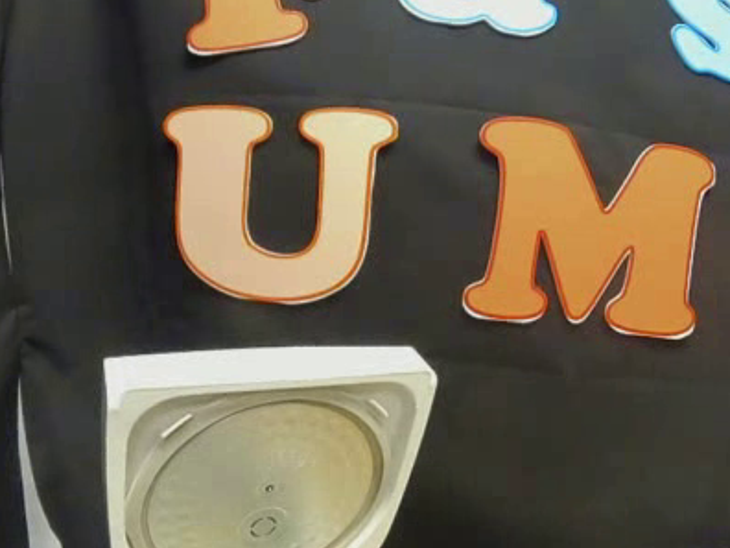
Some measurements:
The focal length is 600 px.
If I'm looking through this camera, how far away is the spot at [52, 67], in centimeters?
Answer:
Approx. 73.9cm
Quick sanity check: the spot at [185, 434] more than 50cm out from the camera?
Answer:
No
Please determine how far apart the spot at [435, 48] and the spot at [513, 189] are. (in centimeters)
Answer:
Approx. 23.2cm
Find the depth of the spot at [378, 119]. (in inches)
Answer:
Approx. 28.9in
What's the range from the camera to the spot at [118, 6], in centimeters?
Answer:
Approx. 74.7cm
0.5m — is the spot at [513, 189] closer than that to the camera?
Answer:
No
